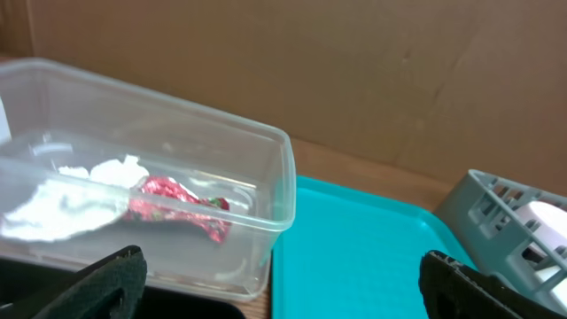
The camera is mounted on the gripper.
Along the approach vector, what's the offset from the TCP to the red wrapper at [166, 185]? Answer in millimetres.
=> The forward offset of the red wrapper at [166, 185] from the gripper's fingertips along the gripper's pointing direction is 204mm.
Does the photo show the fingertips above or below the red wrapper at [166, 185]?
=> The fingertips appear below the red wrapper at [166, 185] in the photo.
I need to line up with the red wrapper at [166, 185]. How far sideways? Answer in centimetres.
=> Taken left-right from the claw, the red wrapper at [166, 185] is located 13.2cm left.
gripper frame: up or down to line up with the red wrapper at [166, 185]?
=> In the end effector's frame, the vertical direction toward the red wrapper at [166, 185] is down.
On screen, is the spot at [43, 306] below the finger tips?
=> Yes.
